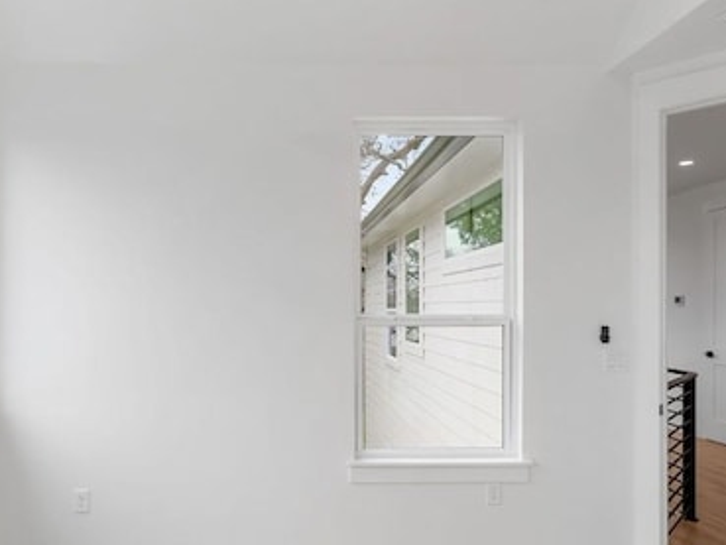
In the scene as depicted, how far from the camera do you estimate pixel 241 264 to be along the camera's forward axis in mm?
2866

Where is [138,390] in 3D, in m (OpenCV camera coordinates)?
(-1.11, 0.58, 2.77)

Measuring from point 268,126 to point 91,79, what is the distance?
0.90 m

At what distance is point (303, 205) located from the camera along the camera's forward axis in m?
2.92

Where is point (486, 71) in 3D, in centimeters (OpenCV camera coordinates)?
(60, -99, 307)

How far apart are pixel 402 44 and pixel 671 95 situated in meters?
1.31

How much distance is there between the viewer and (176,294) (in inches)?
111

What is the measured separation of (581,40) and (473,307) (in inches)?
54.3

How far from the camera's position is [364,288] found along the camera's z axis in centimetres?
304

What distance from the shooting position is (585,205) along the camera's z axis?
309 centimetres

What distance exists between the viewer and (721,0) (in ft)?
8.13

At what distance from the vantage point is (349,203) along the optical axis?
2944mm

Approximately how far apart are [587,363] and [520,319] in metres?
0.39

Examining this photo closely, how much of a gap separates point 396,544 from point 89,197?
2288 mm

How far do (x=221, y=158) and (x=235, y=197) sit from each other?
21 centimetres

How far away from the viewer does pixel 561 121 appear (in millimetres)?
3099

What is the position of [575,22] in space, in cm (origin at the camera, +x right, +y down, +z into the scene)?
(97, -116, 294)

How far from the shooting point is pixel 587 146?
3.10 meters
